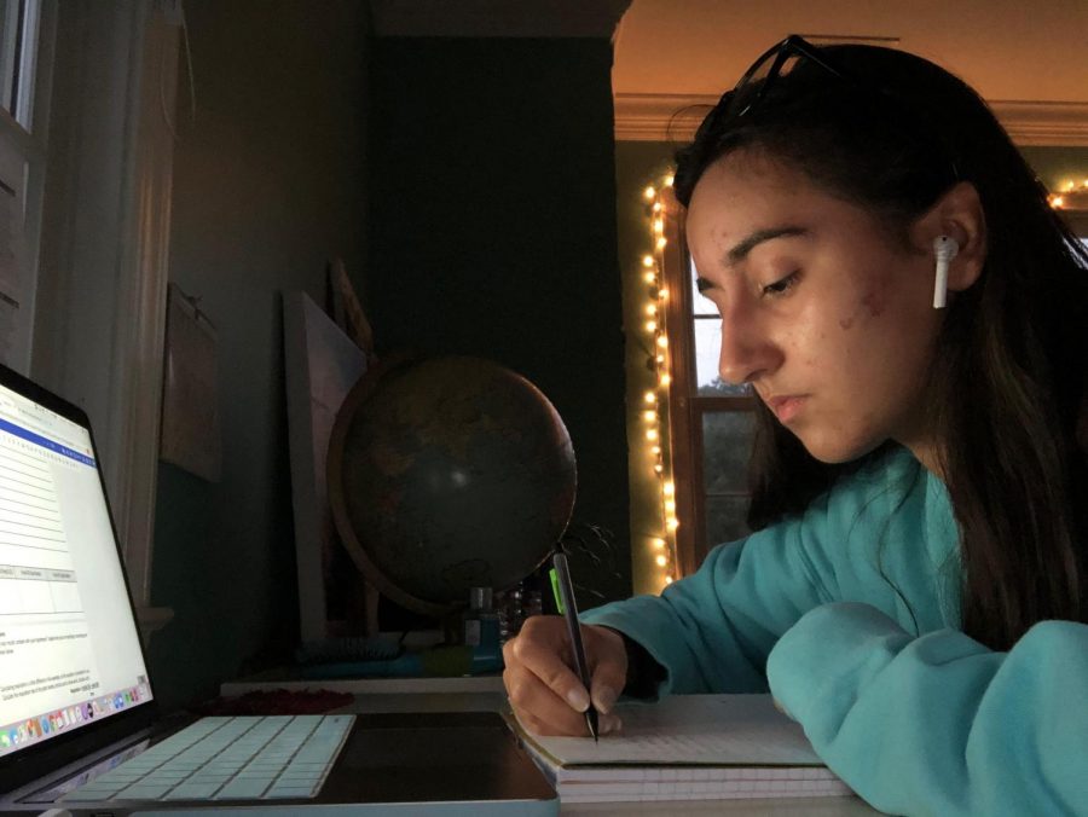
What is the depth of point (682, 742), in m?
0.536
